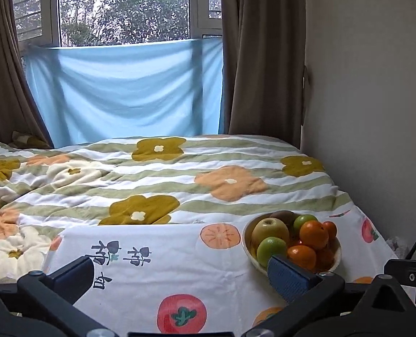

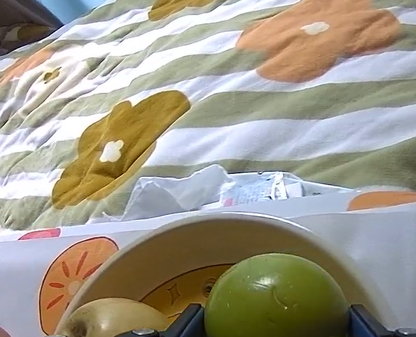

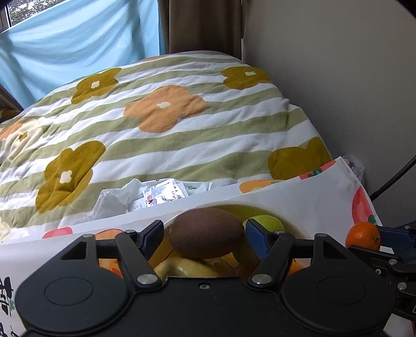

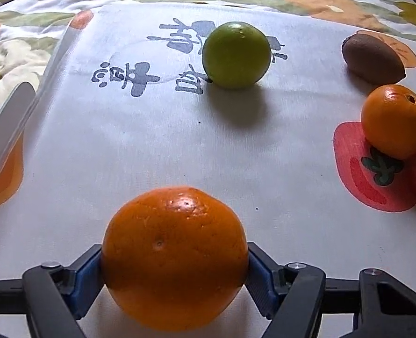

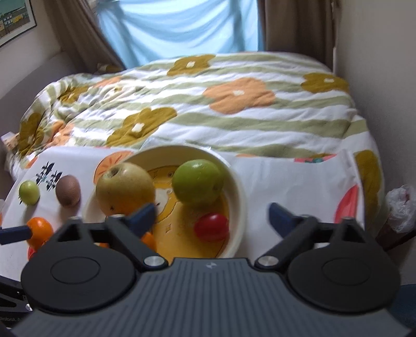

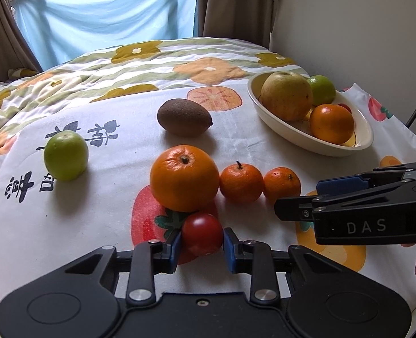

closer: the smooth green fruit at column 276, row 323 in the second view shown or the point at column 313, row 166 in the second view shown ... The smooth green fruit at column 276, row 323 in the second view shown.
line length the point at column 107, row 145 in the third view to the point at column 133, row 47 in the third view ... 95 cm.
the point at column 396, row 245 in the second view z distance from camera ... 20 cm.
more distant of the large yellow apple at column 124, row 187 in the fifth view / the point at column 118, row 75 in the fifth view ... The point at column 118, row 75 in the fifth view.
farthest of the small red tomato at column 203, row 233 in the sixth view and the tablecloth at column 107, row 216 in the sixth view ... The tablecloth.
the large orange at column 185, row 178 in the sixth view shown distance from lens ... 16 cm.
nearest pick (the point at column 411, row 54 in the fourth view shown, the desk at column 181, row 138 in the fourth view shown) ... The desk at column 181, row 138 in the fourth view shown.
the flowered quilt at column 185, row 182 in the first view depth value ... 110 cm.
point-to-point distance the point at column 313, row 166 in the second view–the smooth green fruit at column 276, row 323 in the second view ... 40 cm.
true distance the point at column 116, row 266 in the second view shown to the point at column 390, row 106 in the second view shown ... 42 cm.
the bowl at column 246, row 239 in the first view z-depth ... 49 cm.
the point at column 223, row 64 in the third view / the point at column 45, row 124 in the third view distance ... 92 cm.
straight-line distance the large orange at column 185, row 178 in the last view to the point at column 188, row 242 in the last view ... 5 cm.
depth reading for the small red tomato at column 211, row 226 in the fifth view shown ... 18 cm.
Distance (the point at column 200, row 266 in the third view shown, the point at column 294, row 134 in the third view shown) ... 54 cm.
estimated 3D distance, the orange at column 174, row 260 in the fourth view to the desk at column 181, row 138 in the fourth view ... 12 cm.
